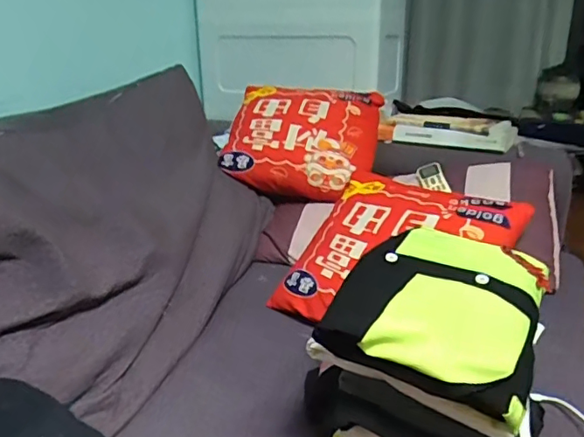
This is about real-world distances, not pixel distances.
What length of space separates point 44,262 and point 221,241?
0.409m

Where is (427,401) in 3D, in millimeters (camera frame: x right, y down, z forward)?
(139, 188, 540)

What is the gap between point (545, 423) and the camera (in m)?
0.695

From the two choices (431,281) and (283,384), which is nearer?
(431,281)

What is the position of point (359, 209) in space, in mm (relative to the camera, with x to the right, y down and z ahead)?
(125, -17, 969)

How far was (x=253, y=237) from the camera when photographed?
1.125m

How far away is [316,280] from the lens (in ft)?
3.075

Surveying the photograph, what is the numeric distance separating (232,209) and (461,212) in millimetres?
470

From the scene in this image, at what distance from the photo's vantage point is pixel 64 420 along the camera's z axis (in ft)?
1.704

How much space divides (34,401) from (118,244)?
337 mm

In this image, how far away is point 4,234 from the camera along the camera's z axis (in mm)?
685

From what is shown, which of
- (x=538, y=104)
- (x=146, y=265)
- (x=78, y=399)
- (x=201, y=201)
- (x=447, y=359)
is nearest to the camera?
(x=447, y=359)

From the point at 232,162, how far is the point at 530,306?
2.367 feet

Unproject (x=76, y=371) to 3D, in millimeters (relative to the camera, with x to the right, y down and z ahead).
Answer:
(-293, 208, 715)

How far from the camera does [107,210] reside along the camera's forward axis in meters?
0.854

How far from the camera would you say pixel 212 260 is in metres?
1.034

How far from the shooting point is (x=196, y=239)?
103.8cm

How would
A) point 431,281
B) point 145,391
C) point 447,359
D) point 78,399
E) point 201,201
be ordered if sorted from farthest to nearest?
point 201,201 > point 145,391 > point 78,399 > point 431,281 > point 447,359

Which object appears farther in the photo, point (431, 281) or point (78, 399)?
point (78, 399)

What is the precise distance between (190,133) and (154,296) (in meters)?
0.407

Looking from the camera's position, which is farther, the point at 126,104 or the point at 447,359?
the point at 126,104

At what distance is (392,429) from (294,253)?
0.550 meters

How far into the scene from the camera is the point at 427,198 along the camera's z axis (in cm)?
95.7
